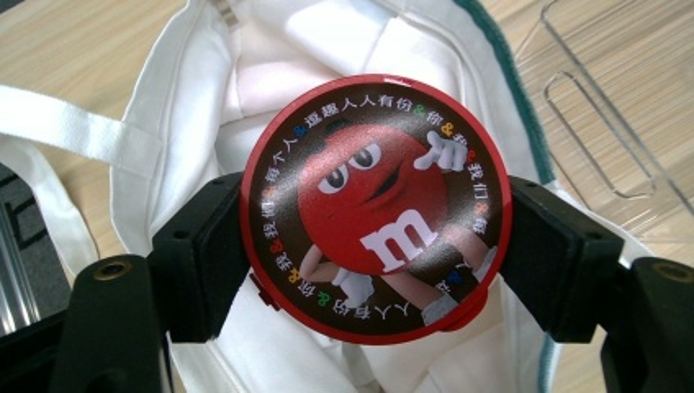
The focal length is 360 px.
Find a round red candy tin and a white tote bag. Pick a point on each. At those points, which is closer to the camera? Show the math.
Round red candy tin: at (377, 190), depth ~ 8.7 cm
White tote bag: at (238, 59), depth ~ 26.6 cm
Comparison: 8.7 < 26.6
Closer: round red candy tin
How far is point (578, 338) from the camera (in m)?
0.08
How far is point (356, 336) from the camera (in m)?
0.08
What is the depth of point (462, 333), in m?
0.24
